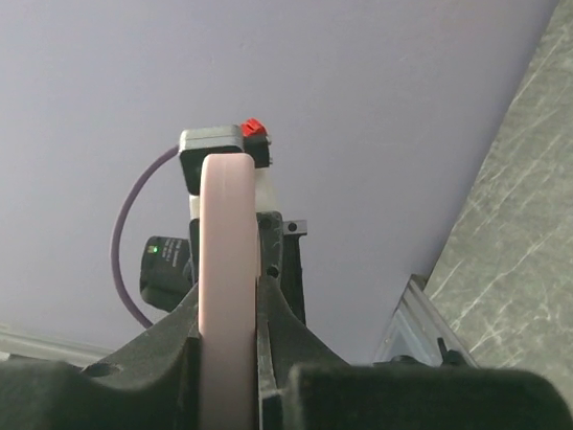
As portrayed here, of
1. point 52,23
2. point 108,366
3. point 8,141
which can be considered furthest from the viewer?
point 8,141

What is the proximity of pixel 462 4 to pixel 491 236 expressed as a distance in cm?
34.7

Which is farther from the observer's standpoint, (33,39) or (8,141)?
(8,141)

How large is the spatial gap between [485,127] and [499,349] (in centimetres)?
36.0

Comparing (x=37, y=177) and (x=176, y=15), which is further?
(x=37, y=177)

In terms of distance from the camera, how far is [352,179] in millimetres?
776

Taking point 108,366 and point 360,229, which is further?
point 360,229

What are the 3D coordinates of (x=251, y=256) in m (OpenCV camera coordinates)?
(-0.008, 0.010, 0.103)

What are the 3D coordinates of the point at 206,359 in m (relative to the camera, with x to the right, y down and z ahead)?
(-0.017, 0.030, 0.094)

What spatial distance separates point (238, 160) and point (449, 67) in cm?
69.9

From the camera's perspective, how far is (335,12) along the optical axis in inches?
26.90

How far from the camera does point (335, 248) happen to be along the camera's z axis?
2.688 feet

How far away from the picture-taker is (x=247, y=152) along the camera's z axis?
292 millimetres

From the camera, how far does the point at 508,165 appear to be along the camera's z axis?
68.0 centimetres

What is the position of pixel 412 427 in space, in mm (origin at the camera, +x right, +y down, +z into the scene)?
(9, 15, 32)

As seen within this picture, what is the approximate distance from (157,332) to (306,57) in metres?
0.666

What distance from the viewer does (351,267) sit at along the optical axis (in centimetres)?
83.7

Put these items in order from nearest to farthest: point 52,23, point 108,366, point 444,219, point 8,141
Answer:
point 108,366 < point 52,23 < point 8,141 < point 444,219

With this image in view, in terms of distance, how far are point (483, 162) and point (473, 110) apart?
0.093 m

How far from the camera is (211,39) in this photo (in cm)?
67.9

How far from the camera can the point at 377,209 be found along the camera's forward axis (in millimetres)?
800

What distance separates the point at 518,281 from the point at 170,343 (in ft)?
1.995

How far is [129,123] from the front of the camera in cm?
70.9
